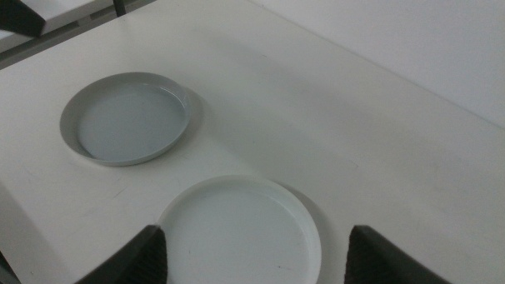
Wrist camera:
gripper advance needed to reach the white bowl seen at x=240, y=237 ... 27.4 cm
